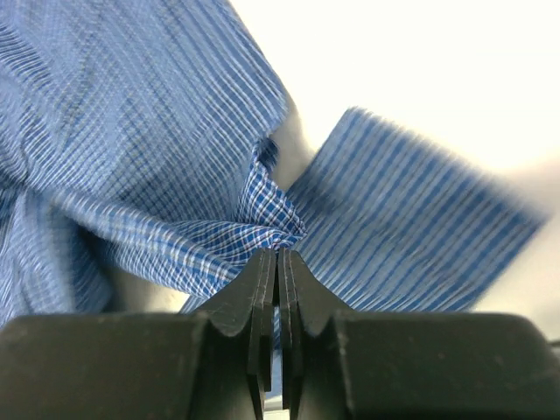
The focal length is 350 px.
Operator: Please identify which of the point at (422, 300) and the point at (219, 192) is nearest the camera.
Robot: Pretty sure it's the point at (422, 300).
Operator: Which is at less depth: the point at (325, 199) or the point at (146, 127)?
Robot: The point at (325, 199), I think.
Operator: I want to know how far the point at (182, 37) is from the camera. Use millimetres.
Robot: 234 mm.
